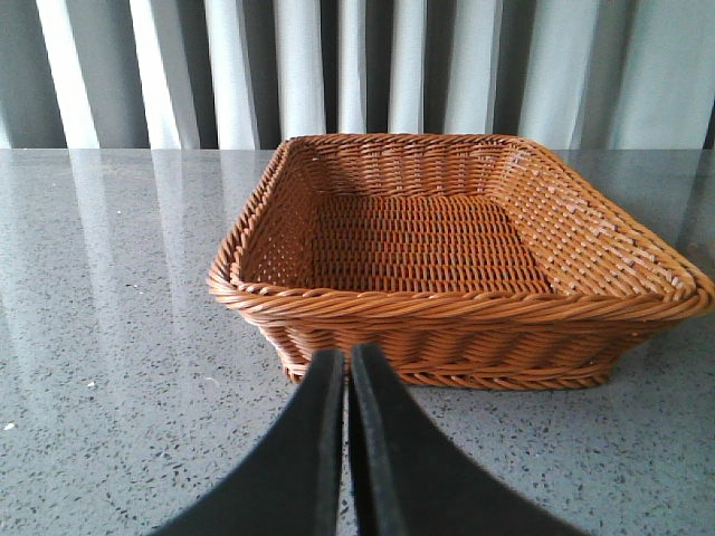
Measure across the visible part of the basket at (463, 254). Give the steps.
Real span ~ 24.4 cm
Edges: (217, 255), (693, 266)
Apparent span = sqrt((693 - 217)**2 + (266 - 255)**2) = 476 px
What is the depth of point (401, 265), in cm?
40.4
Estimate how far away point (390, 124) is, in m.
0.774
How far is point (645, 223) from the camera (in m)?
0.513
